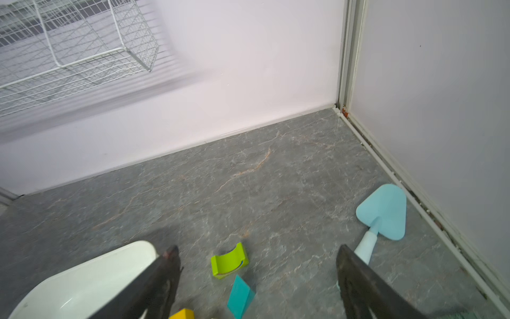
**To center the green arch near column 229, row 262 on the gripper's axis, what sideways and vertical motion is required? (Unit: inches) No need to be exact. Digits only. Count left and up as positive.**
[2, -8]

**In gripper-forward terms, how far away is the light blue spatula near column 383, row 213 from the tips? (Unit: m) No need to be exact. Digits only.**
0.18

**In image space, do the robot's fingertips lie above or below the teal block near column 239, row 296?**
Above

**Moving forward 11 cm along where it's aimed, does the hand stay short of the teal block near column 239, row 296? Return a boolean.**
False

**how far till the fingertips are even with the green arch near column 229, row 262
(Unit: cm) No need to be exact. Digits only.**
14

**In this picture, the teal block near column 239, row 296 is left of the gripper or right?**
left

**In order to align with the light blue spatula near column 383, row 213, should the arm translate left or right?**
right

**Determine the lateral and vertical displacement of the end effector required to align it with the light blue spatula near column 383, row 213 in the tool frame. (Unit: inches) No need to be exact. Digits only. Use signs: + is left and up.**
[-9, -5]

